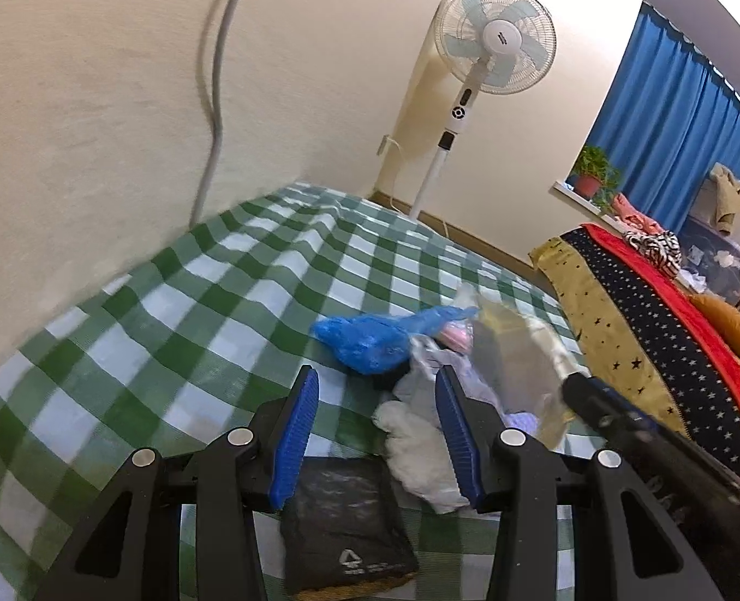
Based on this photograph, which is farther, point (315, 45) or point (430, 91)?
point (430, 91)

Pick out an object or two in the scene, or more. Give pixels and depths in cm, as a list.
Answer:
- green checked cloth (171, 316): 19.6 cm
- black packet (348, 526): 14.3 cm
- pedestal fan (493, 37): 77.4 cm
- blue bag (373, 340): 21.9 cm
- starry blanket (646, 326): 50.0 cm

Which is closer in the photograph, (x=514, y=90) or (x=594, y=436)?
(x=594, y=436)

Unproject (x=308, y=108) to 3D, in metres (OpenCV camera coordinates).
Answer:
(-0.088, -0.268, 0.410)

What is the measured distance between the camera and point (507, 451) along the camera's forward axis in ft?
0.230

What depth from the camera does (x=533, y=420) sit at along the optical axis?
0.159m

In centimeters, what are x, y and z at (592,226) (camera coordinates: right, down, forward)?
(72.5, -23.6, 90.3)

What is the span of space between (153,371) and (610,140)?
2.444 m

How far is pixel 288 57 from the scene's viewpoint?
286mm

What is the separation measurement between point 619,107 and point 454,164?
139.0cm

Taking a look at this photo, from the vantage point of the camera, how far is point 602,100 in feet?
3.376

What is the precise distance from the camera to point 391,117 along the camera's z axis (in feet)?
3.439

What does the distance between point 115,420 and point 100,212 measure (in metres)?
0.136

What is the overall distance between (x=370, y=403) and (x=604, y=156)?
1868mm

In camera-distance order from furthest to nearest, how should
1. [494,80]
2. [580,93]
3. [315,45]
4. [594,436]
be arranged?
[580,93], [494,80], [315,45], [594,436]

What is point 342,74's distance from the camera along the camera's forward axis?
1.479 ft

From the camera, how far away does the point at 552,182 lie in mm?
1299

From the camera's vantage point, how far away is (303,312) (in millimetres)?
268
